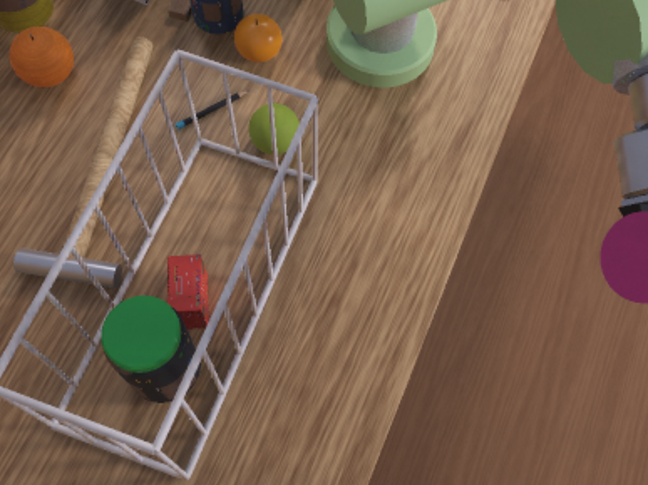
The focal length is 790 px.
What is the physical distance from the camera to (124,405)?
0.837 metres

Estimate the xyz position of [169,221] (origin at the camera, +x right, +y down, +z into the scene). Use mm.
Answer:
(-178, -24, 921)

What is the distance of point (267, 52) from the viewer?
3.202 ft

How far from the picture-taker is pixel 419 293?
2.918 feet

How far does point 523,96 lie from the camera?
192.4 cm

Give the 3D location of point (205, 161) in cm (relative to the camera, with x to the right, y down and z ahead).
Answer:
(-14.2, -9.8, 95.3)

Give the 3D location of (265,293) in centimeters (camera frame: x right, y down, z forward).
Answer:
(-6.5, 5.6, 87.8)

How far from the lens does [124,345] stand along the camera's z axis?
72.3 cm

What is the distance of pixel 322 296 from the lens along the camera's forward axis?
887 millimetres

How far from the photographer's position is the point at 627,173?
628 millimetres

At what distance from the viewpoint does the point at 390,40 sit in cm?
95.5

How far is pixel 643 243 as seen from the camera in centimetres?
53.1
